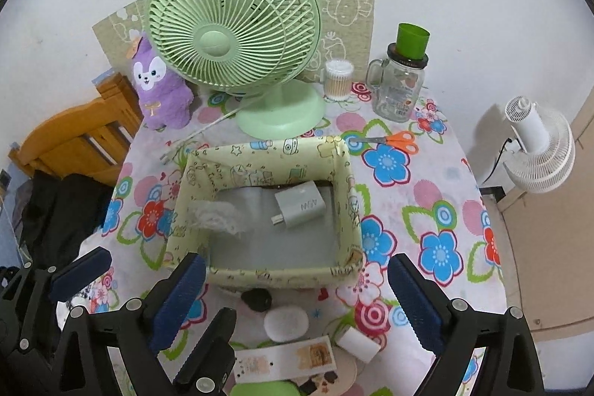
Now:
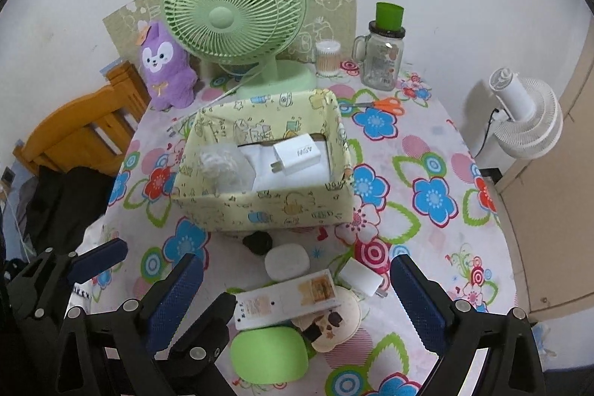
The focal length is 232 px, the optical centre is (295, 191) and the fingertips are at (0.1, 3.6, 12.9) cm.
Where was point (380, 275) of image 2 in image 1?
[378, 342]
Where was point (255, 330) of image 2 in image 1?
[254, 384]
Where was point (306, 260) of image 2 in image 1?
[305, 323]
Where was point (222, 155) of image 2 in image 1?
[218, 215]
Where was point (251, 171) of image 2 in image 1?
[249, 223]
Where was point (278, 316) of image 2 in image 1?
[276, 376]
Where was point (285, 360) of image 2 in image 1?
out of view
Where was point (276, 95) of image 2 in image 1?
[280, 142]
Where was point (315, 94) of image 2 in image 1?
[325, 142]
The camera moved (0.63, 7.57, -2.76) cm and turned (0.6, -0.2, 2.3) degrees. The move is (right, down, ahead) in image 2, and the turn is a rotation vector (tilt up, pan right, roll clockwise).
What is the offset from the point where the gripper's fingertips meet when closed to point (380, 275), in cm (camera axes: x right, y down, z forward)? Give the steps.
Same point in image 1: (378, 342)
Lens distortion: too large to triangulate
Depth by eye ≈ 22.7 cm
Right of the camera ≈ 9.1 cm
Down from the camera ≈ 9.2 cm
Offset = (right, down, depth) − fingertips = (9.1, 9.2, 22.7) − (0.1, 3.6, 12.9) = (9.0, 5.6, 9.8) cm
Between the fingers? no
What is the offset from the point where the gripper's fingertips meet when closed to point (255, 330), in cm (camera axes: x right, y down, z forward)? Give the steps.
Same point in image 1: (254, 384)
Lens distortion: too large to triangulate
Depth by eye ≈ 23.2 cm
Right of the camera ≈ -4.7 cm
Down from the camera ≈ 16.3 cm
Offset = (right, down, depth) − fingertips = (-4.7, 16.3, 23.2) − (0.1, 3.6, 12.9) = (-4.8, 12.7, 10.3) cm
Between the fingers? no
